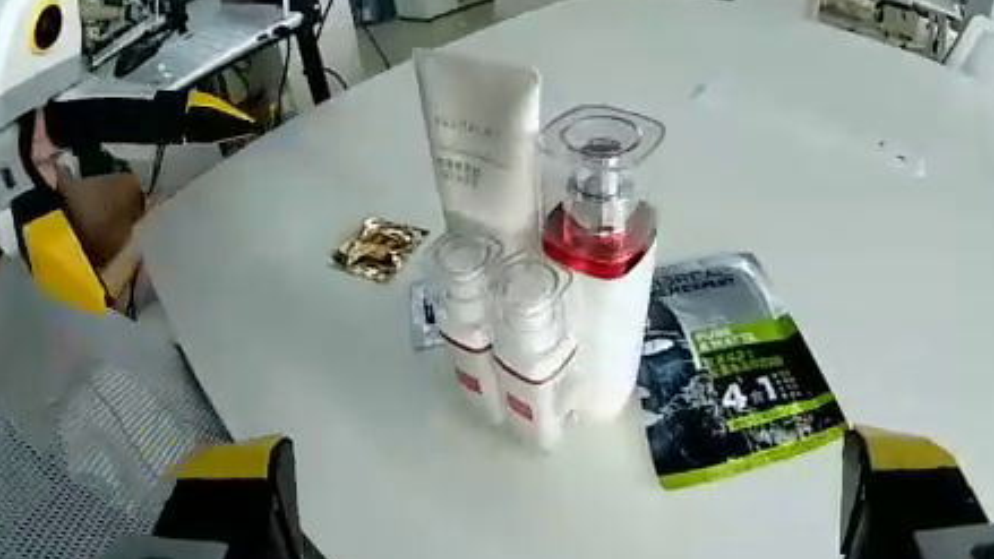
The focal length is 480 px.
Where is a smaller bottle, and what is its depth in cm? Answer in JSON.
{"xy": [537, 347], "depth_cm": 17.1}
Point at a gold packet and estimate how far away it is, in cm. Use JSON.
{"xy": [376, 252], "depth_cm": 35.5}
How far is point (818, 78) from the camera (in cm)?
62.9
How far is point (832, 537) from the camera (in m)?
0.177
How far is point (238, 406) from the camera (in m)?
0.241
